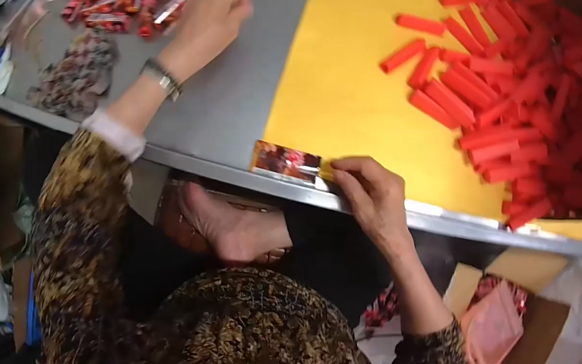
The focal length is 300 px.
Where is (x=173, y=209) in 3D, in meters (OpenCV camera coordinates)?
(-0.220, 0.053, 0.529)

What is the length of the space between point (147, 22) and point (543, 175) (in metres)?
0.673

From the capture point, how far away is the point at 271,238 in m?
0.495

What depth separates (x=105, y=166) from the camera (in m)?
0.244

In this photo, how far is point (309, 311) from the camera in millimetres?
357

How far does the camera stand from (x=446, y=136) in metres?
0.391

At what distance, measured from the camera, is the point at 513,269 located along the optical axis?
667 millimetres

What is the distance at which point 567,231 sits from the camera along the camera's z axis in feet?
1.236

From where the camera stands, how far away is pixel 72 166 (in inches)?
8.62

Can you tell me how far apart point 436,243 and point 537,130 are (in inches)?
17.22

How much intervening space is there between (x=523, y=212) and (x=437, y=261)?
383 millimetres

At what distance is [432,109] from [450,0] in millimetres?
232

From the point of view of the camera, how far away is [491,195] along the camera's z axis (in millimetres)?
387

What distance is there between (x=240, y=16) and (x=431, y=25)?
0.303 meters

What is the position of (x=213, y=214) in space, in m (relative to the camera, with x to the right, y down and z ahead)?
(-0.128, 0.054, 0.481)

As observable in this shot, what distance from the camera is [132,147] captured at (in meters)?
0.268

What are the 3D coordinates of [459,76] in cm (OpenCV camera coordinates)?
(25.3, -15.7, 37.7)
